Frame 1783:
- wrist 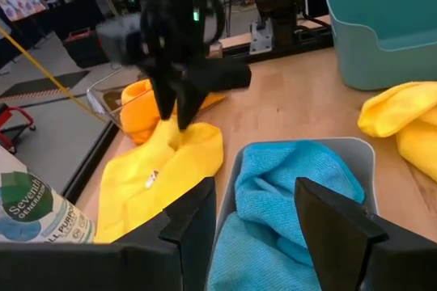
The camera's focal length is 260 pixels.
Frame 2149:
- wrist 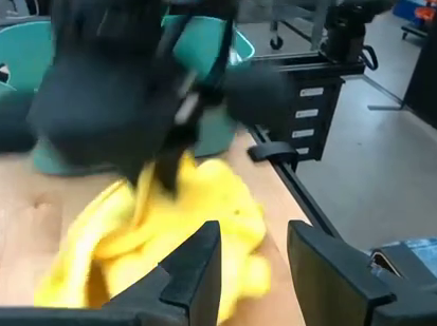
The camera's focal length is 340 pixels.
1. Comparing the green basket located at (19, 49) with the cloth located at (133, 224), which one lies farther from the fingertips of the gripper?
the green basket
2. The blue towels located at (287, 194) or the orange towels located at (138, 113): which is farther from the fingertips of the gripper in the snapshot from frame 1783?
the orange towels
